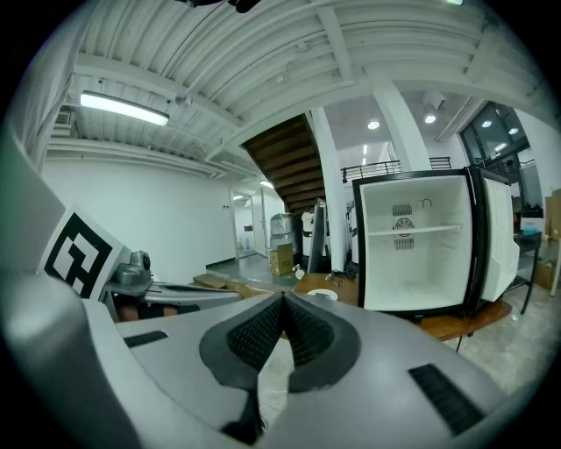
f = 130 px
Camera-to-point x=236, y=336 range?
57 millimetres
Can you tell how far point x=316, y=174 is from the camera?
3555 millimetres
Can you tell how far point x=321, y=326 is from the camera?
65 millimetres
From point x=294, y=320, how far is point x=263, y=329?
25 millimetres
